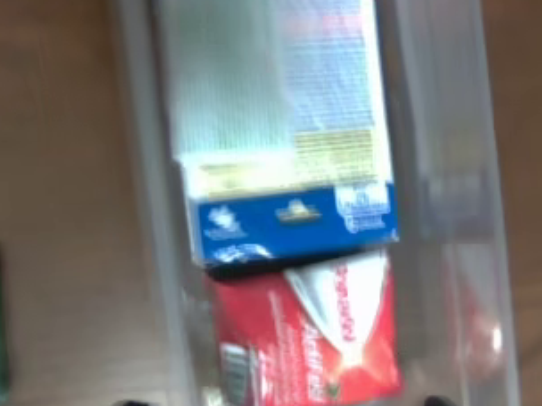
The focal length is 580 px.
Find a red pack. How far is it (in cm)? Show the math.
Location: (307, 328)
Endpoints: (220, 355), (393, 323)
Span in the image = sqrt((393 - 220)**2 + (355 - 323)**2) = 176 px
True span ~ 8.7 cm
Distance from the camera = focal length * true span / span in the image = 580 * 8.7 / 176 = 28.7 cm
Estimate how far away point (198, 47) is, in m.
0.23
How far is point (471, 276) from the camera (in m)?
0.33
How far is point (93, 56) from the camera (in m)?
0.28
